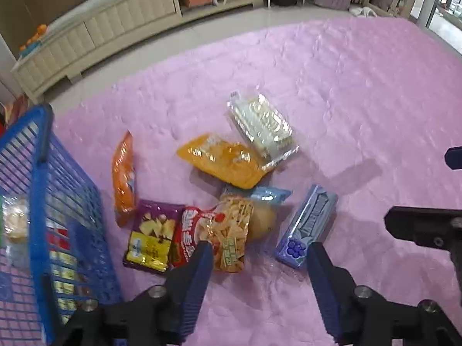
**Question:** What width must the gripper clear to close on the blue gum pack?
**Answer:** 2.9cm.

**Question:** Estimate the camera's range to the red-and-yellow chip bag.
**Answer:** 17.8cm.

